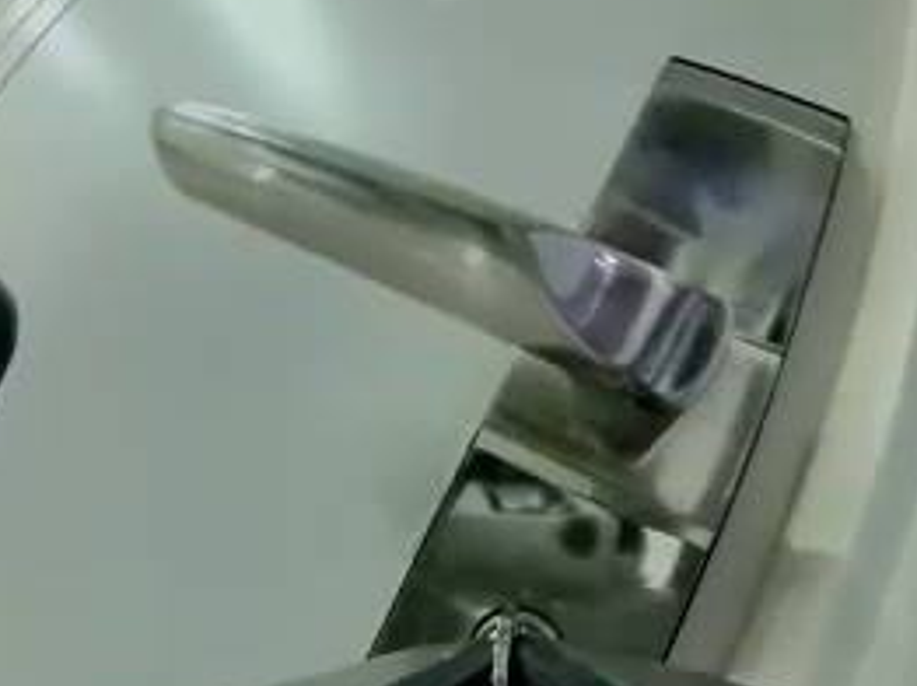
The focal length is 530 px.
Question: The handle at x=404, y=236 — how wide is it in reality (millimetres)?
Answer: Probably around 22 mm.

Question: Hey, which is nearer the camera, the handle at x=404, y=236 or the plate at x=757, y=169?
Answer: That would be the handle.

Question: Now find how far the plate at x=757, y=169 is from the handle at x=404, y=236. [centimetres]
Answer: They're about 12.7 cm apart.

